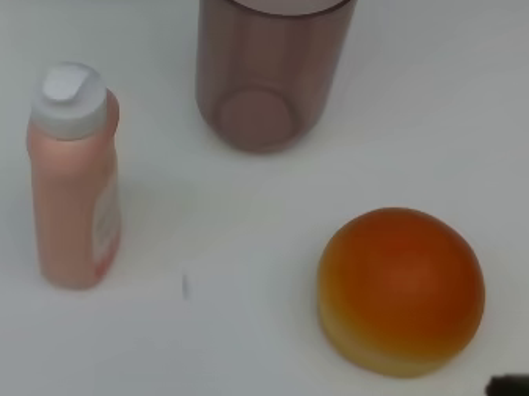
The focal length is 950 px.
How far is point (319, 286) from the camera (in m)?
0.395
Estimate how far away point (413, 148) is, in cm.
47.1
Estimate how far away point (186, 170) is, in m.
0.458
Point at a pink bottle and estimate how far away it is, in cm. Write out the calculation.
Pixel: (72, 183)
Edge pixels: (32, 177), (117, 176)
Apparent size = √((117 − 32)² + (177 − 176)²) = 85 px
True size ≈ 3.4 cm
Distance = focal length × true size ÷ apparent size = 950 × 3.4 ÷ 85 = 38.0 cm
